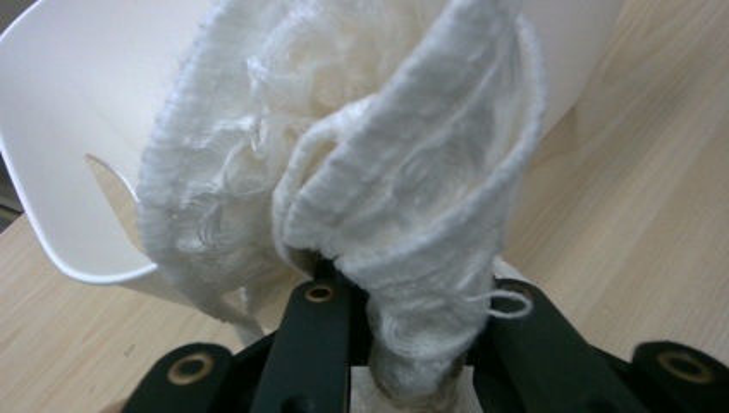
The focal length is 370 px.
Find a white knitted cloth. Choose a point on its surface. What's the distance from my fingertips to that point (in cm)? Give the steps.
Where the fingertips would meet: at (396, 231), depth ≈ 11.4 cm
White knitted cloth: at (343, 141), depth ≈ 6.0 cm
Forward = object depth - fingertip depth = 6.0 - 11.4 = -5.4 cm
Right of the fingertips ≈ -1.3 cm
Down from the fingertips ≈ -1.8 cm
Distance = √(forward² + right² + down²) = √((-5.4)² + (-1.3)² + (-1.8)²) = 5.8 cm
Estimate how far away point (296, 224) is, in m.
0.071
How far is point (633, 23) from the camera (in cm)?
26.2
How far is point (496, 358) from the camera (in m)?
0.065
